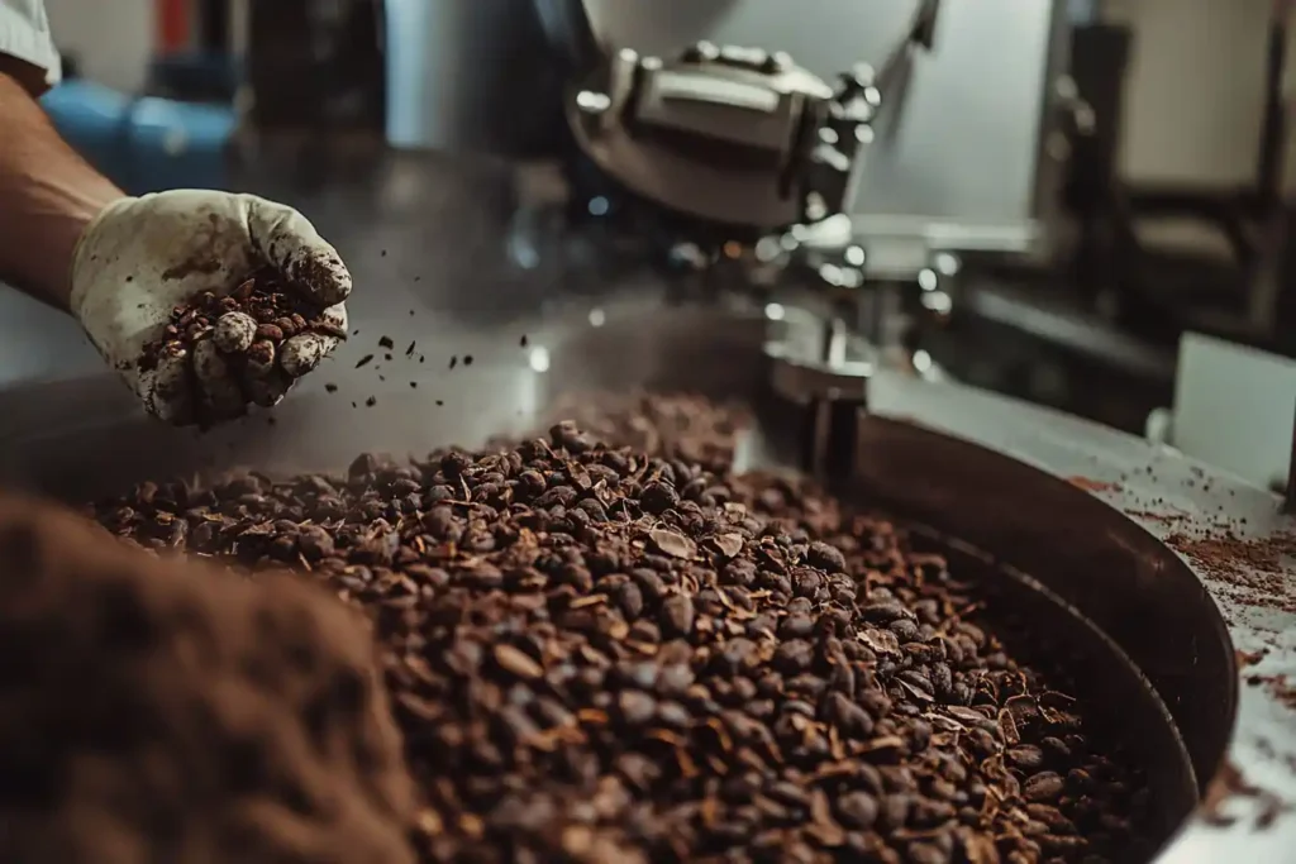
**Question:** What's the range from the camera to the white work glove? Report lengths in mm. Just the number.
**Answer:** 754

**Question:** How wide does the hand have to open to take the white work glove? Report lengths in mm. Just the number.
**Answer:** 102

